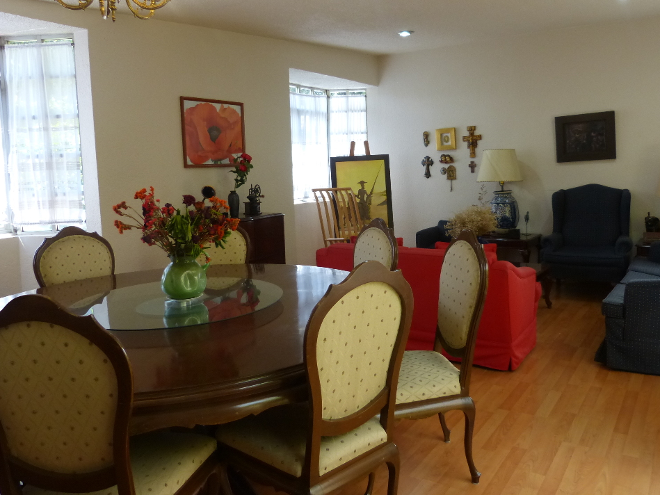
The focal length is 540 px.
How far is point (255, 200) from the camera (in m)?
4.756
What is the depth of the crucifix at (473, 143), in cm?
621.8
